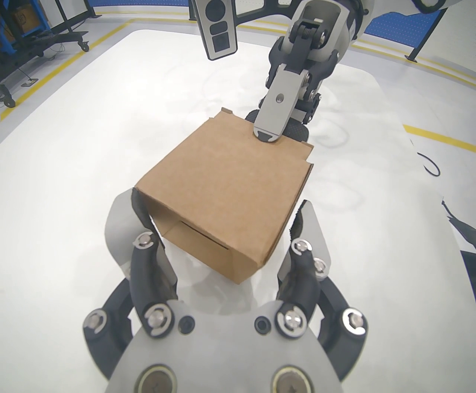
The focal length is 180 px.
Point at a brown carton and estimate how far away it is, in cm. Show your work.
Position in the image: (226, 175)
Opposite edges: (164, 158), (287, 221)
Size in pixels = √((287 − 164)² + (221 − 158)²) = 138 px
Physical size ≈ 8.4 cm
Depth = focal length × physical size ÷ size in pixels = 180 × 8.4 ÷ 138 = 11.0 cm
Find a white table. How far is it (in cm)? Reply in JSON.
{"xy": [74, 130], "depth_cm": 22.4}
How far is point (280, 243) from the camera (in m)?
0.17
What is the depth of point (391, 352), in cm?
12.7
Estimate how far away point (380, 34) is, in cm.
215.7
